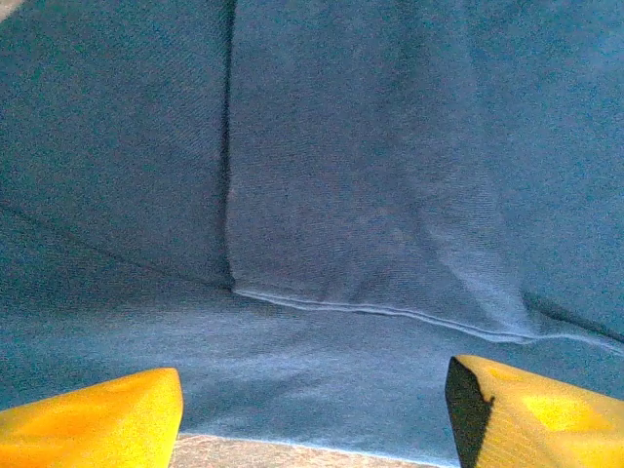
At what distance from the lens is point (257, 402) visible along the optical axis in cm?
15.7

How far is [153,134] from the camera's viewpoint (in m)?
0.11

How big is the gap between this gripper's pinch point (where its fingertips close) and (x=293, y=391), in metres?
0.07

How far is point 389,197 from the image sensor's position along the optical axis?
14.0 centimetres

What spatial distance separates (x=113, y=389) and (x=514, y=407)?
3.03 inches

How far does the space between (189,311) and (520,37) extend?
15.0cm

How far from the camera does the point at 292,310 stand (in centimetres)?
14.6

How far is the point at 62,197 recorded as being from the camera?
0.11 meters

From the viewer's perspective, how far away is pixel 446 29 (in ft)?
0.41

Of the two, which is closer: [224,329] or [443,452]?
[224,329]

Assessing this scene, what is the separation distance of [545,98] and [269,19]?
10.7 cm

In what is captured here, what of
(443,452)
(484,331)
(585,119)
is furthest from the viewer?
(443,452)

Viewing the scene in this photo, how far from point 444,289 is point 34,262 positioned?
0.15m

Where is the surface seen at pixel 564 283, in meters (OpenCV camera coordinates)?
(0.123, 0.023, 0.182)

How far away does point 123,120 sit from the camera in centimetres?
10.8

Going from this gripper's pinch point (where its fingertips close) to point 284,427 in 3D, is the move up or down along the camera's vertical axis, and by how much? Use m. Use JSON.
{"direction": "down", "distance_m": 0.049}

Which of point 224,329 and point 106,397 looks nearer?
point 106,397

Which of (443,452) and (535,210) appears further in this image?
(443,452)

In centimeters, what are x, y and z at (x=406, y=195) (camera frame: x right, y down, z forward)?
(3.6, -1.5, 14.2)

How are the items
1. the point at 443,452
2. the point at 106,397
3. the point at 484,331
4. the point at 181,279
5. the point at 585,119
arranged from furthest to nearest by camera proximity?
the point at 443,452 → the point at 484,331 → the point at 585,119 → the point at 181,279 → the point at 106,397

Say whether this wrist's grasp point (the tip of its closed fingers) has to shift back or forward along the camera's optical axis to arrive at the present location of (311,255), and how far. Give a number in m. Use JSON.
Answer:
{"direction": "forward", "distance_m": 0.046}

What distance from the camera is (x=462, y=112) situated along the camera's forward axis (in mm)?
136

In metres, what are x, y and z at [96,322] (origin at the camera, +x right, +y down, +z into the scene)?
(-0.070, 0.029, 0.126)

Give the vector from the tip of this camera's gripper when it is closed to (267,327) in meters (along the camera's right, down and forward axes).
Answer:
(-0.016, 0.000, 0.052)

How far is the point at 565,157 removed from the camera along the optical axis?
156 mm

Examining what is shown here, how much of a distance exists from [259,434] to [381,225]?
0.337 feet
